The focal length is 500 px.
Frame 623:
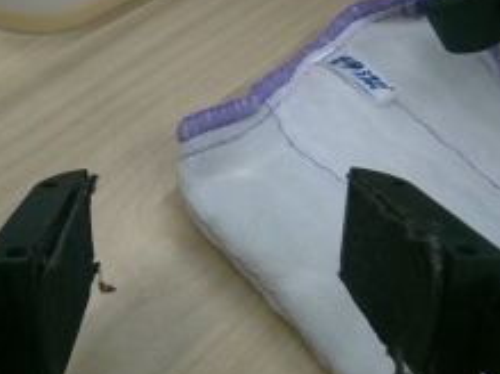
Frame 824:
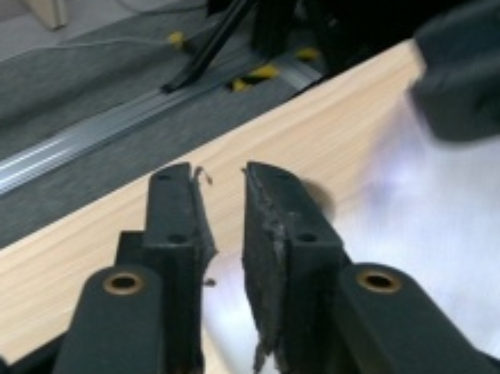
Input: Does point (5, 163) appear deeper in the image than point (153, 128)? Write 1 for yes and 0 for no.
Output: 0
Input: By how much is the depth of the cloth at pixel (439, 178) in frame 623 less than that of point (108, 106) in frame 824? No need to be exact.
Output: 113 centimetres
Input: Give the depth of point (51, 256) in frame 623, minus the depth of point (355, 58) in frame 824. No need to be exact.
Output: -133 centimetres
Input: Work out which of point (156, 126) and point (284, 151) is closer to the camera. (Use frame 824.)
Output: point (284, 151)
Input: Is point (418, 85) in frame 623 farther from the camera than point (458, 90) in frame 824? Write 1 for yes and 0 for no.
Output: 1
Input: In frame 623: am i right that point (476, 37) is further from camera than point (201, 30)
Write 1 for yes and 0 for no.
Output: 0
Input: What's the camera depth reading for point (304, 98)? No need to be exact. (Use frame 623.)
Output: 17 centimetres
